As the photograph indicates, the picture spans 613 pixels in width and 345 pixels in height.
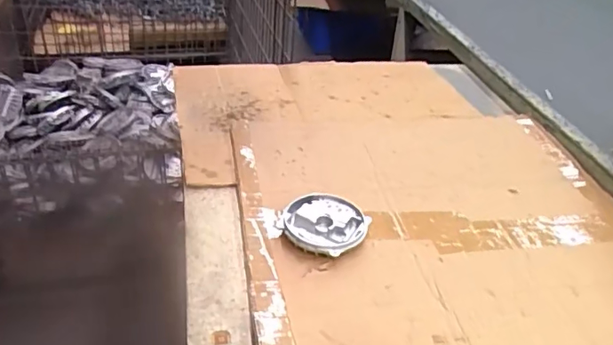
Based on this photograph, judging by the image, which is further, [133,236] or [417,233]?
[133,236]

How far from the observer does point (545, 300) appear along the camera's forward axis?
0.641 meters

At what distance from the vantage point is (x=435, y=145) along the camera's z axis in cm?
95.6

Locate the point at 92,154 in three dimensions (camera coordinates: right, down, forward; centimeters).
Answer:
(-52.2, -4.4, 130.9)

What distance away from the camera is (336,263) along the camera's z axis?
0.672 m

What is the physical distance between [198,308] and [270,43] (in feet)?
3.648

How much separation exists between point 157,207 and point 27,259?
344mm

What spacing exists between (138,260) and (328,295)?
35.46 inches

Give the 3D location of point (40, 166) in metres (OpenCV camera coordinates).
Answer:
(-0.664, -0.014, 1.338)

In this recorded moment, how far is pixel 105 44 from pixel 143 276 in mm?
1678

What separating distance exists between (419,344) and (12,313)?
1.125 metres

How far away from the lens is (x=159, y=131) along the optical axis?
1.494 meters

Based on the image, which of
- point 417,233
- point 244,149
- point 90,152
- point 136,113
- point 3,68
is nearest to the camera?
point 417,233

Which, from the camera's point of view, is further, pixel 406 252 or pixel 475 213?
pixel 475 213

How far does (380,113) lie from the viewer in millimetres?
1049

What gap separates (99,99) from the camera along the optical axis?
5.003 ft

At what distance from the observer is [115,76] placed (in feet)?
5.255

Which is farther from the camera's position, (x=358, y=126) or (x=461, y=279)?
(x=358, y=126)

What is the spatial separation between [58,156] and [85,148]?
6.8 cm

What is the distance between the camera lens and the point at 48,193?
4.452ft

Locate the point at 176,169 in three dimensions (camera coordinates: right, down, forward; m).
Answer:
(-0.337, -0.008, 1.388)

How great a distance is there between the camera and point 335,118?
1008mm

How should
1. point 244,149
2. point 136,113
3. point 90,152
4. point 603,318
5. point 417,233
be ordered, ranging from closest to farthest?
1. point 603,318
2. point 417,233
3. point 244,149
4. point 90,152
5. point 136,113
